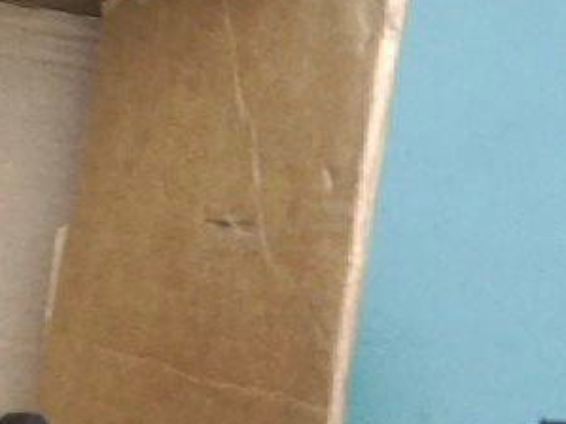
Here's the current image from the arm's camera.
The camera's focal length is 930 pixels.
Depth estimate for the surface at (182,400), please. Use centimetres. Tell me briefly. The z-distance from the camera to the surface at (182,400) is 19.7 centimetres.
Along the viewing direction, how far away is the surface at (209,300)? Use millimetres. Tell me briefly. Seen from the camera, the surface at (209,300) lies at a depth of 195 millimetres.
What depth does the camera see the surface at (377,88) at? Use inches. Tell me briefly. Looking through the camera, the surface at (377,88) is about 6.7 inches away.
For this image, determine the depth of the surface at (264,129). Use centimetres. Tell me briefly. The camera sees the surface at (264,129) at a depth of 19.0 centimetres.
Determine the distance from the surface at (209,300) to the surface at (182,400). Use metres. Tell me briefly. A string stretched from the surface at (209,300) to the surface at (182,400) would measure 0.022 metres.
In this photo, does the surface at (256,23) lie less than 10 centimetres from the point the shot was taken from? no
